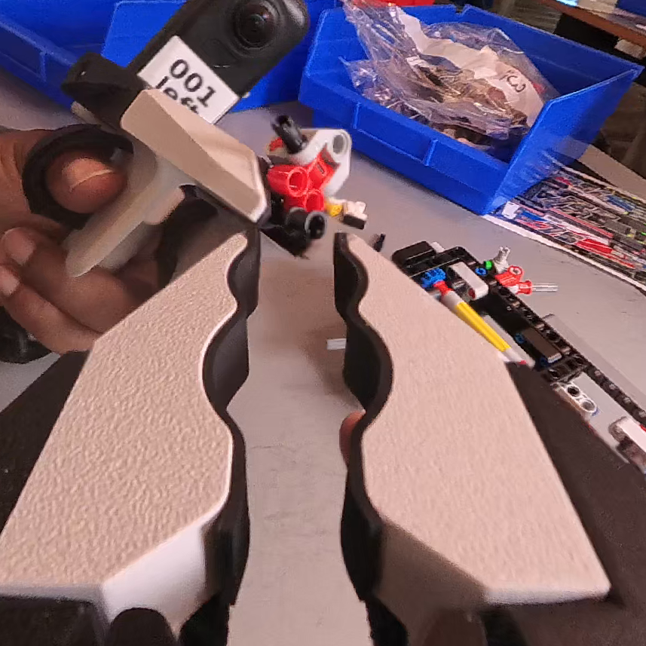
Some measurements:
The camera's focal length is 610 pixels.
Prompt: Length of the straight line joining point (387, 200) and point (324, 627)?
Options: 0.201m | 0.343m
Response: 0.343m

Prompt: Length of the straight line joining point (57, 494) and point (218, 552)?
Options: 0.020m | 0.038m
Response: 0.020m

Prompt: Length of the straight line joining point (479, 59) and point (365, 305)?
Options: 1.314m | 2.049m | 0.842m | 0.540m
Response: 0.540m

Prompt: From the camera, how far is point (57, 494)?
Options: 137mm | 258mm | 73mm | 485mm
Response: 73mm

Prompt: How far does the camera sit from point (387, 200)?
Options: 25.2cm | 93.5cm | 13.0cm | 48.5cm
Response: 48.5cm

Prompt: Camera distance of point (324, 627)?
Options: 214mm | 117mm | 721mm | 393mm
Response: 214mm

